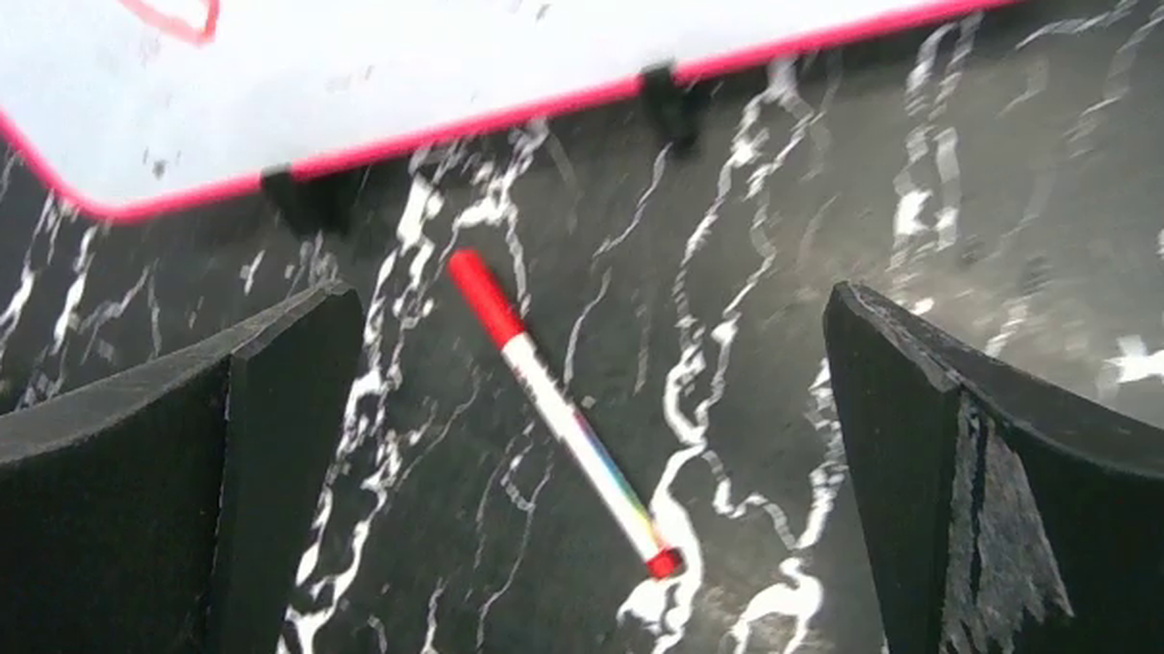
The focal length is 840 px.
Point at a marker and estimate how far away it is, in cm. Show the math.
Pixel: (470, 274)
Edge pixels: (454, 253), (670, 576)
Size in the image = sqrt((670 - 454)^2 + (576 - 253)^2) = 389 px
Actual size ≈ 14.4 cm
Distance from the camera = focal length * actual size / size in the image = 840 * 14.4 / 389 = 31.1 cm
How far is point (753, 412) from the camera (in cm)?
29.6
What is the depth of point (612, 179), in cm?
33.3
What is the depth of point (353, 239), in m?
0.361
